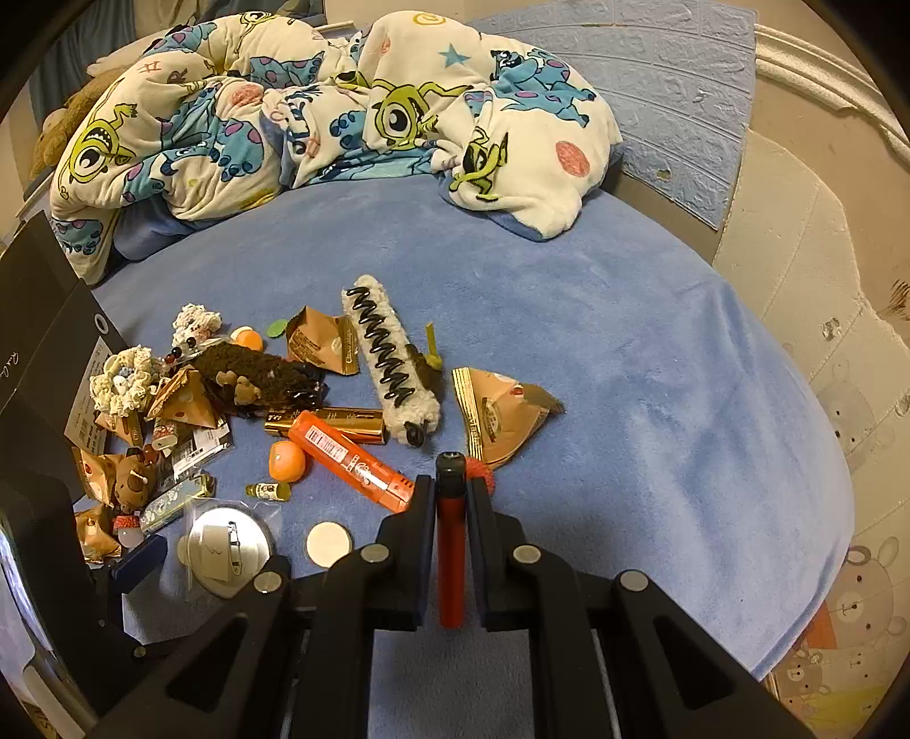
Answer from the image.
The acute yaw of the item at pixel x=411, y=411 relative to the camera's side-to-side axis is 66 deg.
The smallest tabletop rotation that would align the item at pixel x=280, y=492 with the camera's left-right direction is 9 deg.
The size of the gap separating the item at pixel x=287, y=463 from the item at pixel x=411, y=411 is 5.0 cm.
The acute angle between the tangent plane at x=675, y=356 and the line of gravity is 90 deg.
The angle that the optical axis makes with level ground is 50 deg.
